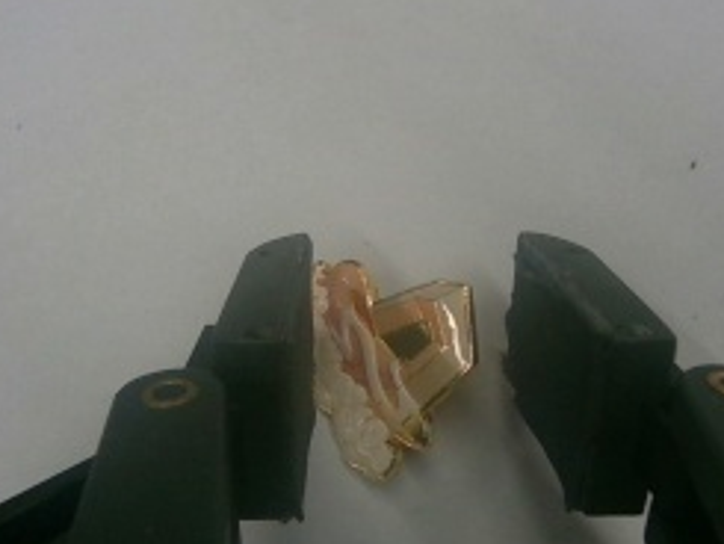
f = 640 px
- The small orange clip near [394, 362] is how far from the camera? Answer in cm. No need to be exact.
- I'd say 10 cm.
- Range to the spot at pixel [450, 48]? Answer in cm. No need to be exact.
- 14 cm or so.
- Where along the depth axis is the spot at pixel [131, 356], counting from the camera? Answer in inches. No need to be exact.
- Somewhere near 5 in.
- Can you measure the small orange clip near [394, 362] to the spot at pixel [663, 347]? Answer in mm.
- It comes to 43 mm.
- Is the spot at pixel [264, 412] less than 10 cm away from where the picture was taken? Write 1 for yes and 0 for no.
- 1
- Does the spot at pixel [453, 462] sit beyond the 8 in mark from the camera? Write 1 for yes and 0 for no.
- 0
